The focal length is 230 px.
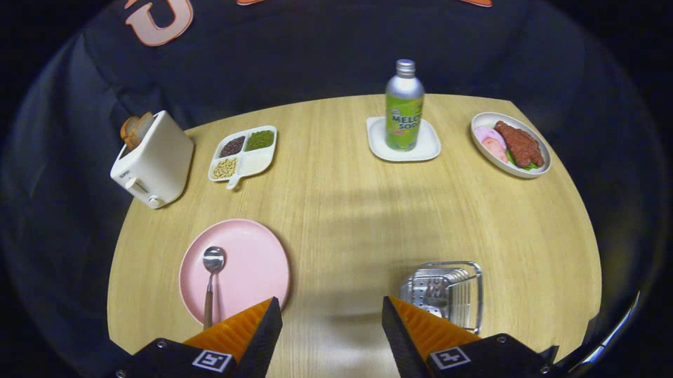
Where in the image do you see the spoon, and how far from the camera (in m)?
(211, 281), 0.300 m

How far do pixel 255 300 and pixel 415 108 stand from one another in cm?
42.8

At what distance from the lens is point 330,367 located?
0.220 meters

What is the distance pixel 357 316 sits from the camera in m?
0.267

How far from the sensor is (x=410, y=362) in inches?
2.65

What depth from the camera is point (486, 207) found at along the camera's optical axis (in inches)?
13.53

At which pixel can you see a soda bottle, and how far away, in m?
(404, 106), 0.340 m

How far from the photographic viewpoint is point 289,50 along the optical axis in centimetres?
57.7

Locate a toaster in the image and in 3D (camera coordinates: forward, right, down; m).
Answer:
(154, 158), at (0.372, -0.384, -0.086)

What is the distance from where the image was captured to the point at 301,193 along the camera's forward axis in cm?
41.7

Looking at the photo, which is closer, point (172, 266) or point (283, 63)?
point (172, 266)

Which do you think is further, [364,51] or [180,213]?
[364,51]

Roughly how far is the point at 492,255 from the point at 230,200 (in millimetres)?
493

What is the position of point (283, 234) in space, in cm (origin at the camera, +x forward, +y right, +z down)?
(36.7, -8.9, 8.6)

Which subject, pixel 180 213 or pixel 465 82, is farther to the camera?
pixel 465 82

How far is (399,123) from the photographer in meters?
0.381

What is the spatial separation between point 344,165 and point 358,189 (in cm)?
7.2

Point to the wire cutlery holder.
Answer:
(452, 292)

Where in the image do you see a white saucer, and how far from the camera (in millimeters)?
(427, 148), 445 millimeters

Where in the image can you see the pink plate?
(252, 257)

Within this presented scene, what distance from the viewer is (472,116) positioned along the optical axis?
509mm

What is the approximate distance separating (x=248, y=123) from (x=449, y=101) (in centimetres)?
58.2

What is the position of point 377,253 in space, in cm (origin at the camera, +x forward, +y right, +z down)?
(32.4, 6.2, 10.9)
